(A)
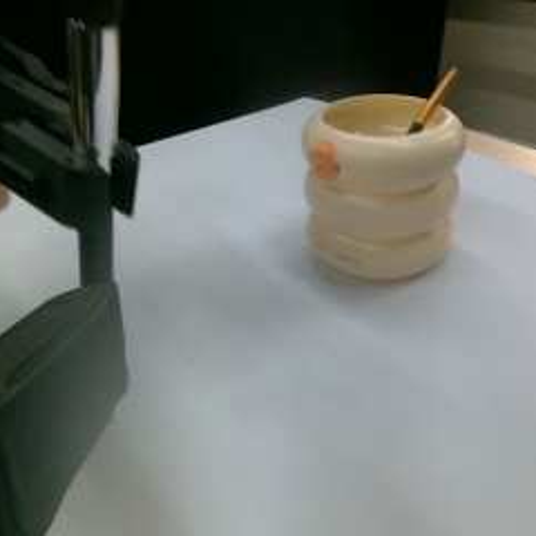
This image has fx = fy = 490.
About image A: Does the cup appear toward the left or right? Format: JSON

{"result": "right"}

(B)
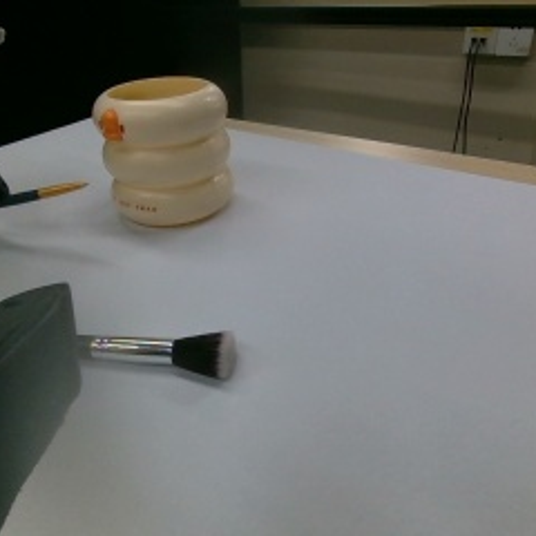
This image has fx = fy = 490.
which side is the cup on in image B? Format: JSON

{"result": "left"}

